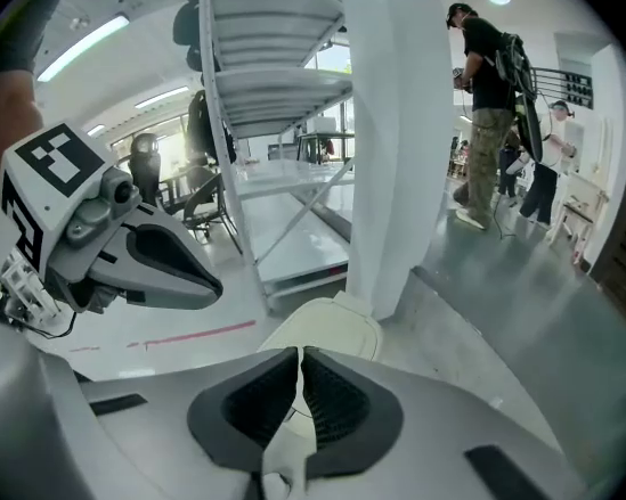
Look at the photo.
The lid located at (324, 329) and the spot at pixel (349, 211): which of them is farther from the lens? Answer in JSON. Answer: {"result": "spot at pixel (349, 211)"}
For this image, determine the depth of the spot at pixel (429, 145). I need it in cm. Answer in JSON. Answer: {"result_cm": 40.9}
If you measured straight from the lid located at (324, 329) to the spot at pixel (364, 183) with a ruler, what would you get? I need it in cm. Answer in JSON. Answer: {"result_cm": 48.1}
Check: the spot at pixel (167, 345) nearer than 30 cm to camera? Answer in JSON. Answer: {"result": false}
